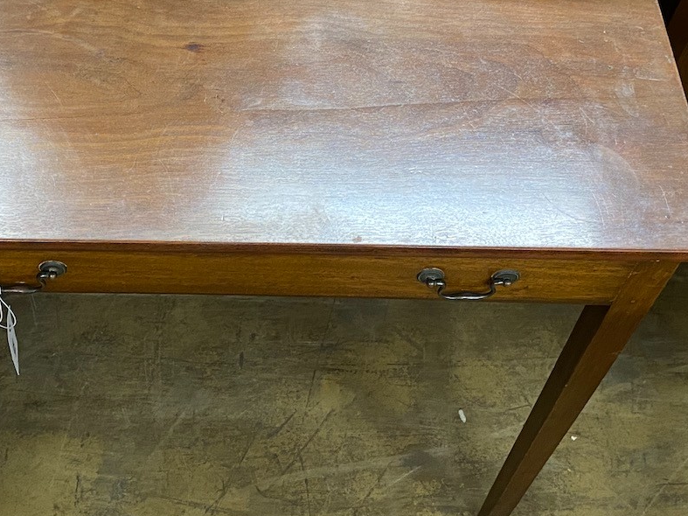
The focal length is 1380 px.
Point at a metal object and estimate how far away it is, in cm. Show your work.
Position in the image: (467, 293)
Opposite edges: (416, 278), (514, 284)
Span in pixels = √((514 − 416)² + (284 − 278)²) = 98 px
Real span ≈ 9.2 cm
Distance = focal length × real span / span in pixels = 1380 × 9.2 / 98 = 129.6 cm
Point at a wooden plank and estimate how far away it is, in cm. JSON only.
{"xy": [248, 59], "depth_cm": 135.5}
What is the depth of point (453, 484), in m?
1.821
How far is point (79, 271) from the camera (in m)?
1.302
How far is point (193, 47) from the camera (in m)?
1.362
